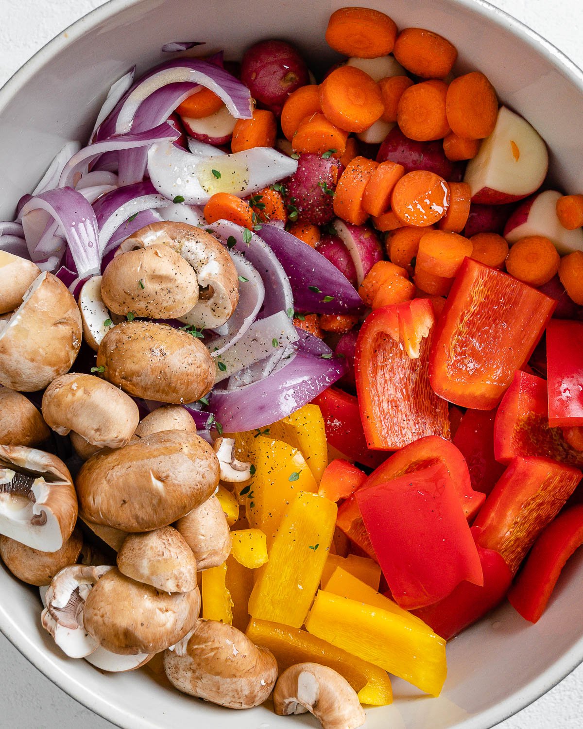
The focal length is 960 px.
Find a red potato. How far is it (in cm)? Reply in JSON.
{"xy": [273, 73], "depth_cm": 33.9}
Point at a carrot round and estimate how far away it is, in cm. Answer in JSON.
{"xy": [361, 32], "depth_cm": 32.6}
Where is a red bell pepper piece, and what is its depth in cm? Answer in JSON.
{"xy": [485, 335], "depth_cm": 34.2}
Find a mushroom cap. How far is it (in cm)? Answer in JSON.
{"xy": [148, 481], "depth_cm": 28.1}
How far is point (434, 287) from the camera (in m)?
0.350
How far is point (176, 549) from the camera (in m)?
0.285
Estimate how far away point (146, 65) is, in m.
0.335
